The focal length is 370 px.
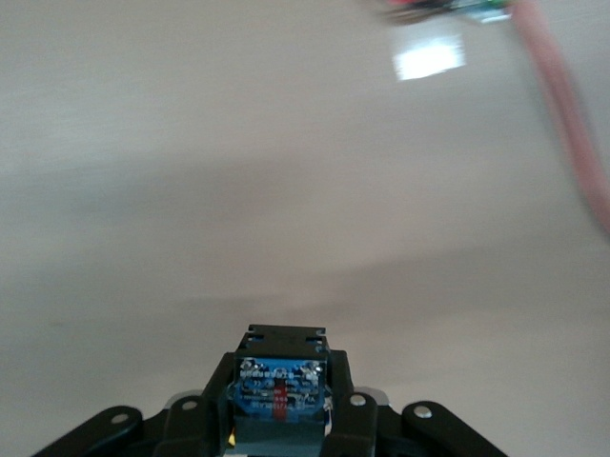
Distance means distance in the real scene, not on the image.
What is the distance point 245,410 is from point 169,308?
0.107 metres

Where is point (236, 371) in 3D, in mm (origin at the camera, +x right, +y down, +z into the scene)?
(-24, 48, 126)

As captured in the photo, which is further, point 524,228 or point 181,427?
point 524,228

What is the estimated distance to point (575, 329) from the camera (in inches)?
8.76

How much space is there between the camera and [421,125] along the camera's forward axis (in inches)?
7.35

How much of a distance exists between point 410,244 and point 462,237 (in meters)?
0.029

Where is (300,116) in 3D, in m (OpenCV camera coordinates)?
(-0.004, -0.058, 0.184)

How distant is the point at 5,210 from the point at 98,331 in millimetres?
82

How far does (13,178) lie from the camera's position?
18.8cm

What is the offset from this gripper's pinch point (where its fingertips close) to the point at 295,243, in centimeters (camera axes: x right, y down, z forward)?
(0.4, -5.7, 3.8)

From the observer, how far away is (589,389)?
0.772 feet

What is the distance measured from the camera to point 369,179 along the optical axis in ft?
0.635

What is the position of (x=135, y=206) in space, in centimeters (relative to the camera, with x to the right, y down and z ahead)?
(-9.1, -1.4, 19.4)

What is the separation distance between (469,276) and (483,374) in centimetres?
6.9

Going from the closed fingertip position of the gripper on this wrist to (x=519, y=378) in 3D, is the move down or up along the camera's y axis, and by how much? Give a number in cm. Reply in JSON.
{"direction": "down", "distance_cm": 3.0}

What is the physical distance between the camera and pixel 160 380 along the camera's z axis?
225 millimetres

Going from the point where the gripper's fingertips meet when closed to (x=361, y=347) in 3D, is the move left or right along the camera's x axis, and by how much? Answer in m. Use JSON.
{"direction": "right", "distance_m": 0.043}

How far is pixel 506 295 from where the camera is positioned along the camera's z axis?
0.215m

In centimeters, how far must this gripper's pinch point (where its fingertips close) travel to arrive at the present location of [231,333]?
6.3

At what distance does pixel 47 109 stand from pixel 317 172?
137mm

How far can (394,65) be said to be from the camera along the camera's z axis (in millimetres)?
178

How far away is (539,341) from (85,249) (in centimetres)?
27.1

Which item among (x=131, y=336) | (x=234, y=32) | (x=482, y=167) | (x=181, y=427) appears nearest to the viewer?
(x=181, y=427)

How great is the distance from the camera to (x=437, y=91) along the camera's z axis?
182 millimetres

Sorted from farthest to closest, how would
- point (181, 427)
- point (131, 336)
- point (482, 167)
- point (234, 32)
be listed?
point (131, 336), point (482, 167), point (234, 32), point (181, 427)

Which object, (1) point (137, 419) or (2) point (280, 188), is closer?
(1) point (137, 419)
